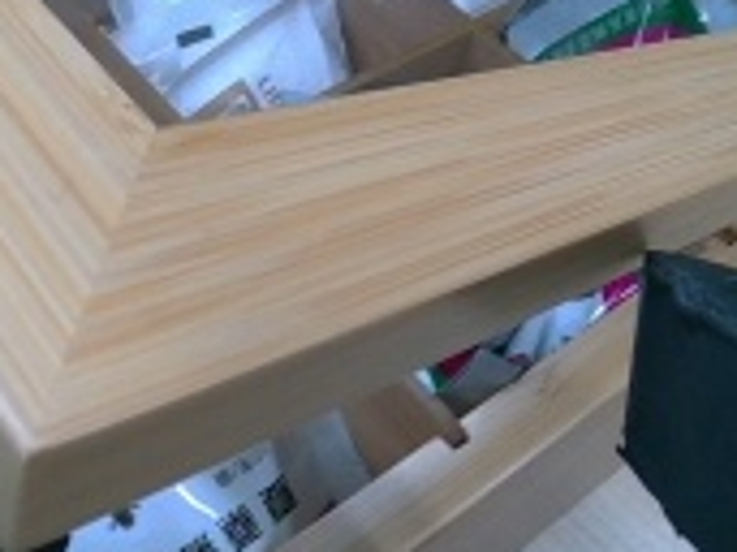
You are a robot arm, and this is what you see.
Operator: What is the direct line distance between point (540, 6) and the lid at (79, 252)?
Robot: 16.9 cm
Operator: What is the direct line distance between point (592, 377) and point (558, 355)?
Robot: 0.6 cm
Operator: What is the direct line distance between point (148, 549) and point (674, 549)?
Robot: 12.8 cm
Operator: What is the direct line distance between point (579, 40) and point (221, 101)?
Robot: 8.5 cm
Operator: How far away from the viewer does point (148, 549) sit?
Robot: 14.9 cm
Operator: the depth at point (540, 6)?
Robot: 21.4 cm
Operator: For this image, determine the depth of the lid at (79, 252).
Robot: 6.7 cm
